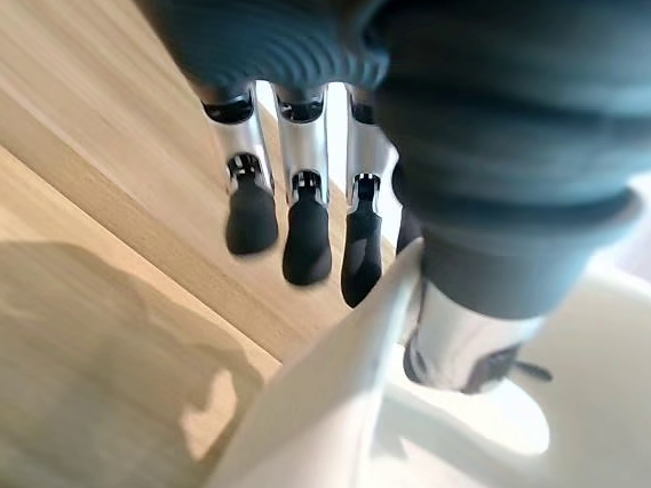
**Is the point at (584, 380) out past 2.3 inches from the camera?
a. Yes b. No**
a.

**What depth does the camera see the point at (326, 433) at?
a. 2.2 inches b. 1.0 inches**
a.

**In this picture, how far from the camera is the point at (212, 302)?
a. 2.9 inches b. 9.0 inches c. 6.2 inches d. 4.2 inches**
d.

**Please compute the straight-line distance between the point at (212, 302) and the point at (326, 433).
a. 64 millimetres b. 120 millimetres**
a.

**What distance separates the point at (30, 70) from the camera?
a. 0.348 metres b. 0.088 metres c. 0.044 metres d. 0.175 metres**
b.

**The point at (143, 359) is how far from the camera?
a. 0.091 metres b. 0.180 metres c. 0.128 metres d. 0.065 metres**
a.

